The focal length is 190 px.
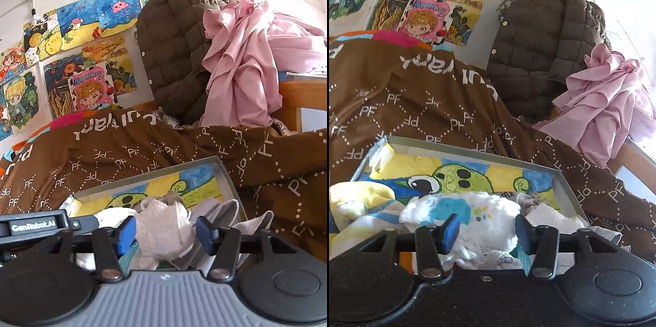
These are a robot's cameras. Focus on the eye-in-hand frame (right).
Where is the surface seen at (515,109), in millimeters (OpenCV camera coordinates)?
(83, -192, 656)

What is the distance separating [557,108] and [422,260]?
21.99 inches

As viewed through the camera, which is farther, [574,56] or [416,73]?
[574,56]

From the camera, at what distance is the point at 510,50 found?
637mm

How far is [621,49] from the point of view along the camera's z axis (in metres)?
1.06

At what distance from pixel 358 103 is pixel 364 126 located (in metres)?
0.06

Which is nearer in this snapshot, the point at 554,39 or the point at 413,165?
the point at 413,165

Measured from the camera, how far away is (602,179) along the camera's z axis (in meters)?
0.33

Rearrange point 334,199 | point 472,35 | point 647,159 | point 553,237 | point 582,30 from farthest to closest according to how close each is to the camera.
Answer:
point 472,35
point 582,30
point 647,159
point 334,199
point 553,237

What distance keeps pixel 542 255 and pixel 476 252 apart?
0.308 ft

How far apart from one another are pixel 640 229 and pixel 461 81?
1.746 feet

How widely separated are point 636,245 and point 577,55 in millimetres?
560

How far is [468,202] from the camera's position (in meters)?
0.20

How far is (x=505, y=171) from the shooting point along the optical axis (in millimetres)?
359

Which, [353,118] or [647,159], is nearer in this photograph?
[353,118]

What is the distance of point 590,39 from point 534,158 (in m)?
0.49

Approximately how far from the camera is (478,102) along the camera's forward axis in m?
0.46

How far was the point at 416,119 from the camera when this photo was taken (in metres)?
0.37

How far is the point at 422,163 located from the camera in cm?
31.4

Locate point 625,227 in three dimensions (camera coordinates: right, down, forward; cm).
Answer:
(24.2, 11.1, 26.3)

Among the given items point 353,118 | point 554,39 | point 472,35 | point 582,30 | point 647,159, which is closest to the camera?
point 353,118

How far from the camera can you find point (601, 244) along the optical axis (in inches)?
3.05

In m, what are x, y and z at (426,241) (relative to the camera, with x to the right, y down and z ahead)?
(-0.031, 0.036, 0.079)
